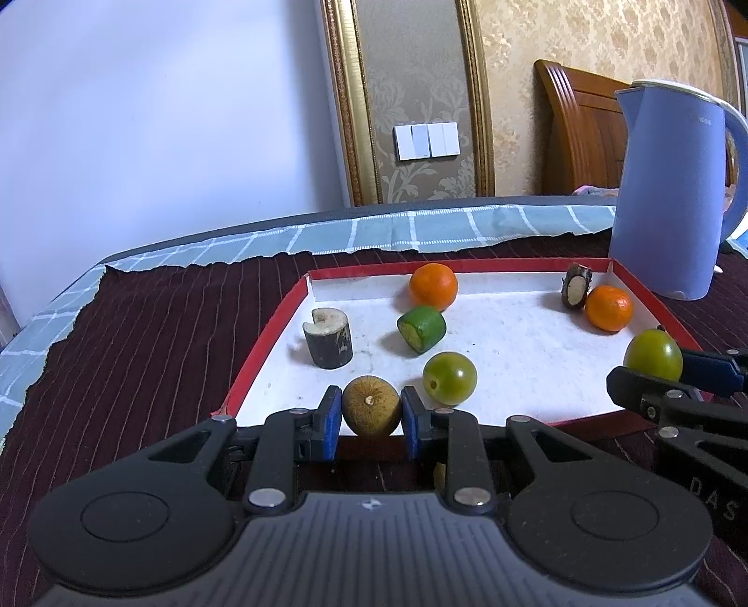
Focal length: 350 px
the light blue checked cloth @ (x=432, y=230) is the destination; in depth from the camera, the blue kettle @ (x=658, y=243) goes farther
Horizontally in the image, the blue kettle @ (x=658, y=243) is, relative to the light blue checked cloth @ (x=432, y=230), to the right.
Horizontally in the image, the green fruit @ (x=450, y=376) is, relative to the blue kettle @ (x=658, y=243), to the left.
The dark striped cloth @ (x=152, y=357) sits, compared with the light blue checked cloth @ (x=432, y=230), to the left in the photo.
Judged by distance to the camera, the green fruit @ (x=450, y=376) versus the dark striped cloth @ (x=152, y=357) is closer.
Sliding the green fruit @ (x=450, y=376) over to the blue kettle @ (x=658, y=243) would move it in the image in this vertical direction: up.
